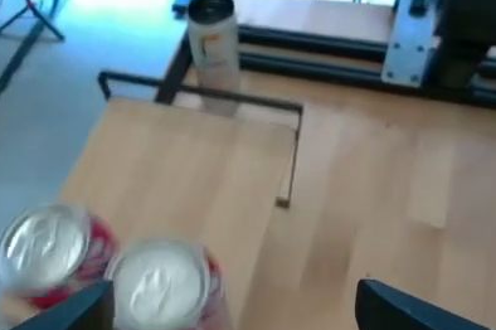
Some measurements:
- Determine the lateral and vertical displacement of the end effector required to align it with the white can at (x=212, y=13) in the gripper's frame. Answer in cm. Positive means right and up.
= (1.0, 12.4)
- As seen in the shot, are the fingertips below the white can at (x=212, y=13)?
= yes
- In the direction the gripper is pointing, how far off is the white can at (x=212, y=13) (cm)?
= 41.1
